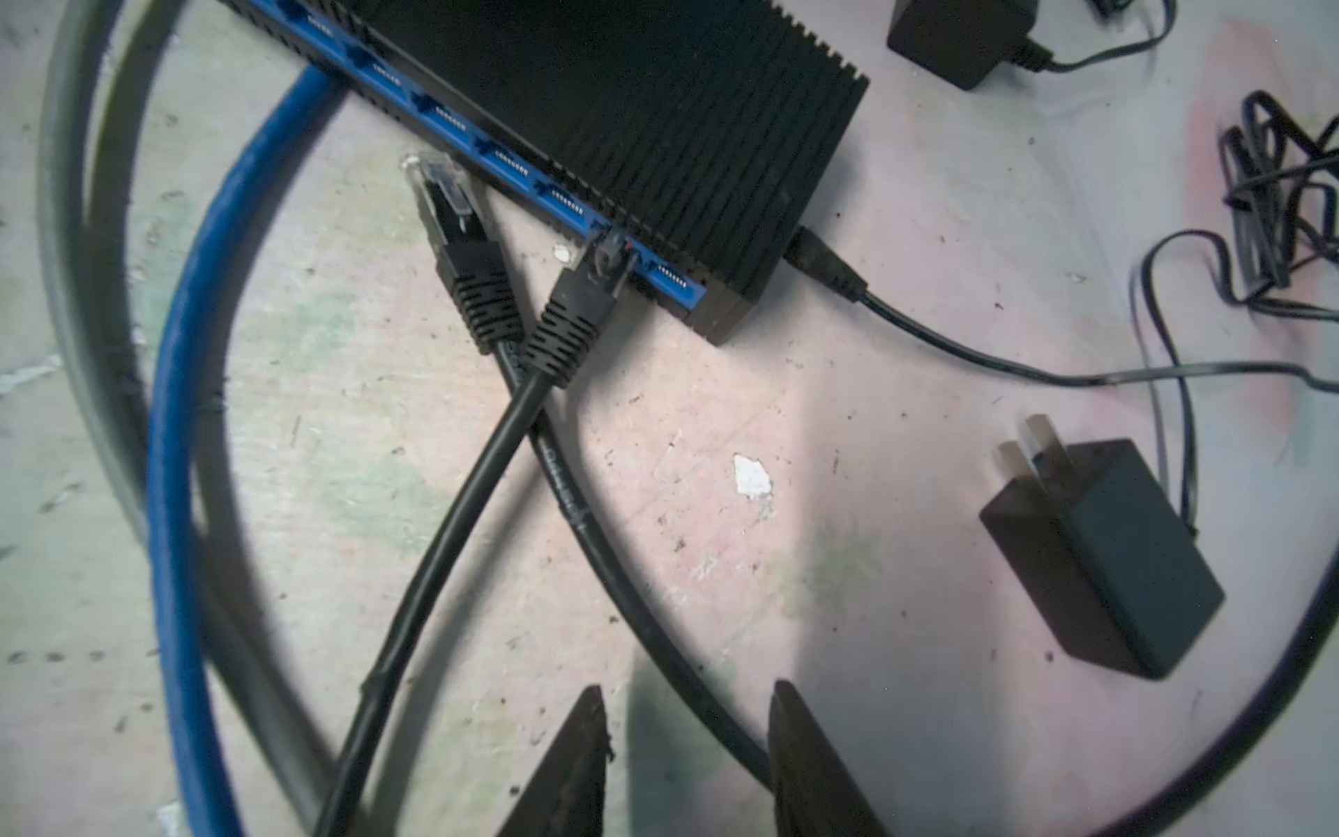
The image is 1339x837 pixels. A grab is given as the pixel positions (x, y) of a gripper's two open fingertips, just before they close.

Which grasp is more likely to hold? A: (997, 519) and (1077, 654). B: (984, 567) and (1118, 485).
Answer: B

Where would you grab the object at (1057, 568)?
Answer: [[958, 464], [1114, 706]]

